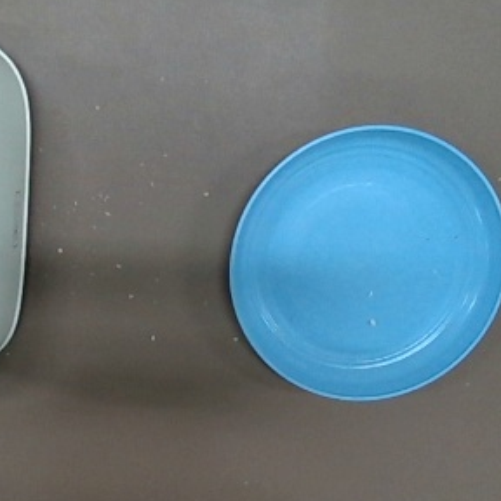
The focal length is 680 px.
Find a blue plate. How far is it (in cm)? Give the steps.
Pixel: (369, 263)
Endpoints: (369, 127), (369, 399)
Span in pixels = 399 - 127 = 272 px
Real span ≈ 19.7 cm
Distance from the camera = focal length · real span / span in pixels = 680 · 19.7 / 272 = 49.2 cm
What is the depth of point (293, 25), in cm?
45.8
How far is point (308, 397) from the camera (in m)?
0.53
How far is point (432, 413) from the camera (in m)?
0.53
